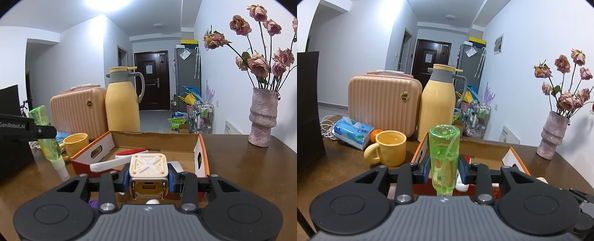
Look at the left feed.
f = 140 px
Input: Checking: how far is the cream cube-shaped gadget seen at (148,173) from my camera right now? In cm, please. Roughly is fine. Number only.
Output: 11
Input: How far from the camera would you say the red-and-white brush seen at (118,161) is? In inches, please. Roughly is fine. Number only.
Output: 12
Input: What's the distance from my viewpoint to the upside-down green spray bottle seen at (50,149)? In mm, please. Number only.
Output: 171
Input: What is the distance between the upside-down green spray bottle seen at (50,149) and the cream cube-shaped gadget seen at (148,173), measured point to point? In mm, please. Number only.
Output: 159
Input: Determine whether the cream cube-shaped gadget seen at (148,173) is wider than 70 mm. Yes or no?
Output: No
